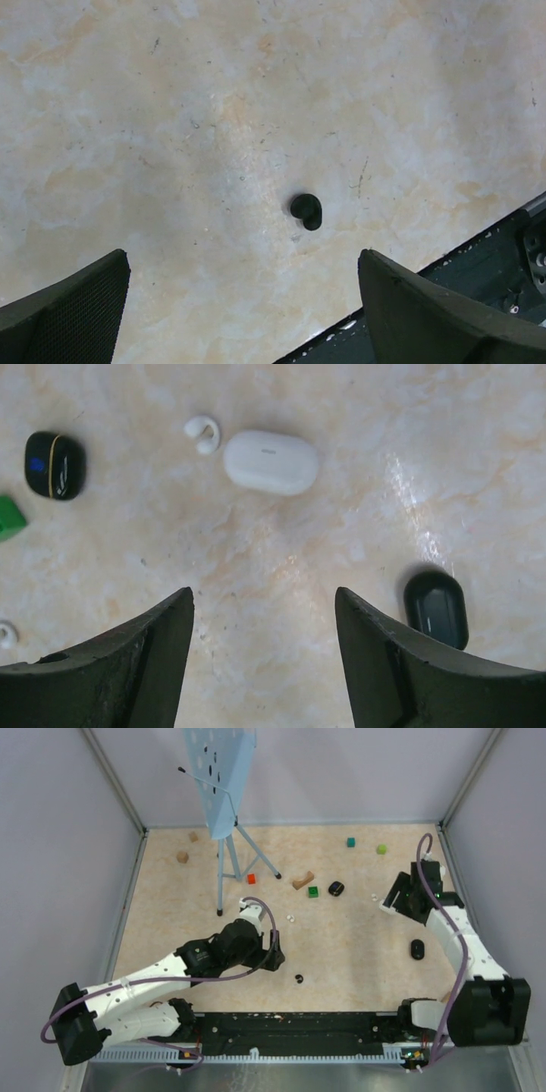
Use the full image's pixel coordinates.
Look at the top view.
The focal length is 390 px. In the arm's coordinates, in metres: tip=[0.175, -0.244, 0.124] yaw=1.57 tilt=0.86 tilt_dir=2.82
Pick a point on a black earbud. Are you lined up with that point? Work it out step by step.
Black earbud: at (307, 210)
Going straight down, the gripper lands at: (182, 228)
Error right in the picture ≈ 0.084 m
Error up in the picture ≈ 0.011 m
Picture right, in the arm's axes = (cos(yaw), sin(yaw)) = (cos(1.57), sin(1.57)) = (0.001, 1.000)
Picture up, in the arm's axes = (-sin(yaw), cos(yaw)) = (-1.000, 0.001)
Move = error right × picture right + error up × picture up = 0.084 × (0.001, 1.000) + 0.011 × (-1.000, 0.001) = (-0.011, 0.084) m
Target = tip + move = (0.175, -0.244) + (-0.011, 0.084) = (0.164, -0.160) m
Distance to move = √((-0.011)² + 0.084²) = 0.085 m
Lined up (within 0.02 m)? 0.085 ≥ 0.02, so no
